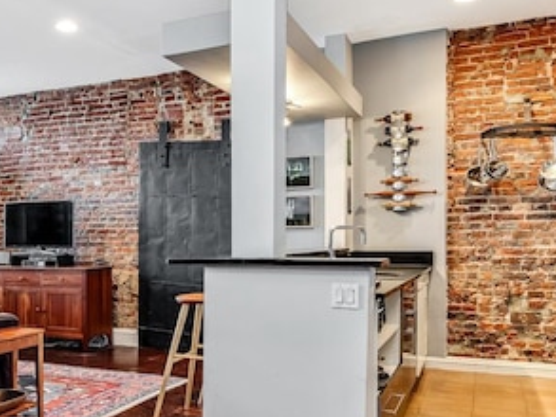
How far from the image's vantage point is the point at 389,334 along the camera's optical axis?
11.3 feet

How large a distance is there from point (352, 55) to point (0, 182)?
4412 mm

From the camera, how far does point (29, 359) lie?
5.09m

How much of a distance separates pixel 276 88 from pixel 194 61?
1.19m

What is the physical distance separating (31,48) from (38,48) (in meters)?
0.07

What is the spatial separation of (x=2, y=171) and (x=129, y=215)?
1.91 metres

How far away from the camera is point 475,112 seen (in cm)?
526

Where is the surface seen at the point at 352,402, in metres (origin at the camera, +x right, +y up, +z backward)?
(0.31, -0.85, -2.61)

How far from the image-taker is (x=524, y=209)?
16.8 feet

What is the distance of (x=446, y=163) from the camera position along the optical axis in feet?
17.4

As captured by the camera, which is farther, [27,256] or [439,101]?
[27,256]

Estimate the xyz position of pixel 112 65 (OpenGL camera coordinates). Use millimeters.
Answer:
(-1687, 1446, -5949)

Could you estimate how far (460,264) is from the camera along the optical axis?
5.25m

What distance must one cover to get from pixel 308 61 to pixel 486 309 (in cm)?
276

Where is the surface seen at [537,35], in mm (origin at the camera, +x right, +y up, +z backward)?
(2037, 1372, -5147)

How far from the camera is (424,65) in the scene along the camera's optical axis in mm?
5322

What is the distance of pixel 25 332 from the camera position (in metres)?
3.36

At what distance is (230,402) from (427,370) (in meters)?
2.80

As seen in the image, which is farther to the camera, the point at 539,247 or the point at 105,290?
the point at 105,290

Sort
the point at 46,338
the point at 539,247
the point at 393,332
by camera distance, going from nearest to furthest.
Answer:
1. the point at 393,332
2. the point at 539,247
3. the point at 46,338

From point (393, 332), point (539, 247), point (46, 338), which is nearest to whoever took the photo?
point (393, 332)

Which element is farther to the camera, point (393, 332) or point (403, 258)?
point (403, 258)

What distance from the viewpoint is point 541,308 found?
5055 millimetres
